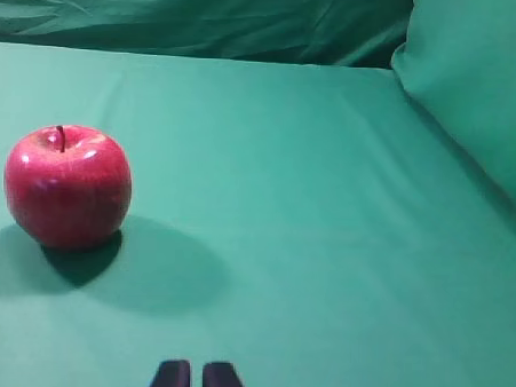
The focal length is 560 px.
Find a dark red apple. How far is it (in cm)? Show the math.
Position in the image: (68, 172)
Edge pixels: (5, 186), (131, 186)
Apparent size = 131 - 5 = 126 px
Actual size ≈ 7.6 cm
Distance = focal length × actual size / apparent size = 560 × 7.6 / 126 = 33.8 cm
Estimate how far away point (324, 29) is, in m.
0.683
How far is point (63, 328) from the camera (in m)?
0.319
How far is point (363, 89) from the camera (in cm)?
61.0
